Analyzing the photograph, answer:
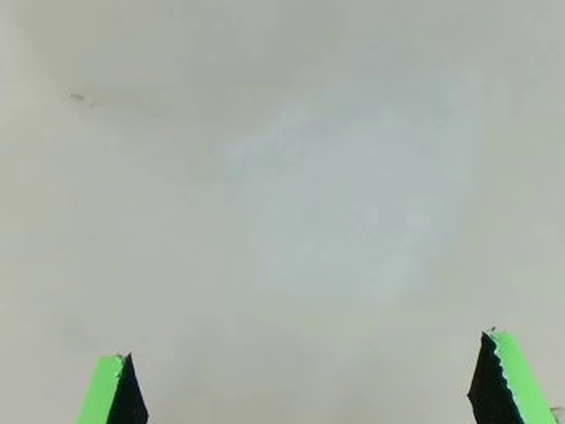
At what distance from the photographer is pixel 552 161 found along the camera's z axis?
34.3 cm

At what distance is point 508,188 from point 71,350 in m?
0.284

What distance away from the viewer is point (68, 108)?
1.155ft

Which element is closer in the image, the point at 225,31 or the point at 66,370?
the point at 66,370

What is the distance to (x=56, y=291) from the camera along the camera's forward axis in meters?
0.334

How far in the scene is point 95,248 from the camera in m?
0.338

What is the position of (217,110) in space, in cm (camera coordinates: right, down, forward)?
(-4.0, -6.2, 35.0)

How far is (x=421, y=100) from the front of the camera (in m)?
0.350

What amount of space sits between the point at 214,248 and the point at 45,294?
0.358ft

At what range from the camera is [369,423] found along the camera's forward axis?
32.0cm

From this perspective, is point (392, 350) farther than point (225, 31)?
No

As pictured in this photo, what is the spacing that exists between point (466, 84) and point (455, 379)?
182 mm

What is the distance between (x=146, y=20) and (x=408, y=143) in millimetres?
186

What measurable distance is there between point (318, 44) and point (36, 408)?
0.944 feet

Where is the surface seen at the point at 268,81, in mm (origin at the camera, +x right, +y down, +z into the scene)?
(-8, -81, 353)

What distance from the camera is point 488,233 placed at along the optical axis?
337 mm

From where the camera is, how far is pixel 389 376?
32.4 cm

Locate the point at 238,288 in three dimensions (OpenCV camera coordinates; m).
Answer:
(-0.025, 0.044, 0.333)

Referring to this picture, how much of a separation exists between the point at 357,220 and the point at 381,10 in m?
0.139

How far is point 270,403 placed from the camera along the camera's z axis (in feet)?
1.059
